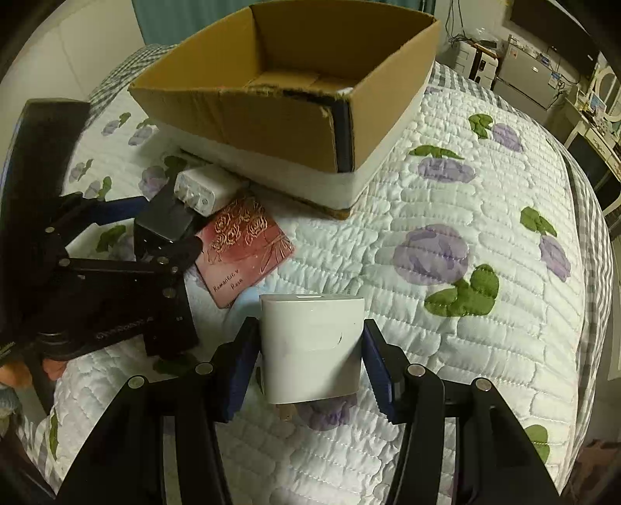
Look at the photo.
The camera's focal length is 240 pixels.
<question>Locate a white charger and estimate the distance from the camera (cm). It may not be in the frame, in which case answer "can't see it".</question>
<answer>(310, 342), 9.9cm</answer>
